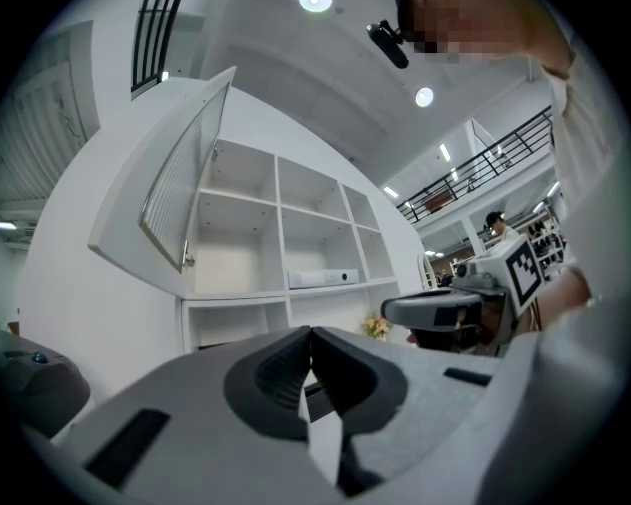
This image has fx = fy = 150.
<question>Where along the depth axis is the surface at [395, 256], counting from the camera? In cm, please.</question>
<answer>Approximately 148.2 centimeters.</answer>
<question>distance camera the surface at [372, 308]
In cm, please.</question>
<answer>Somewhere near 93.1 centimeters.</answer>
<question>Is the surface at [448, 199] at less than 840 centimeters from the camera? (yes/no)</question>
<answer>Yes.</answer>
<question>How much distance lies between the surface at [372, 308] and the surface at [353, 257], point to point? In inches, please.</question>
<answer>Roughly 17.3 inches in a straight line.</answer>
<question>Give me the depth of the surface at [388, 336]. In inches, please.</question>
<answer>Maybe 31.9 inches.</answer>
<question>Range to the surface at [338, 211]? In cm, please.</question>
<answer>About 84.0 centimeters.</answer>
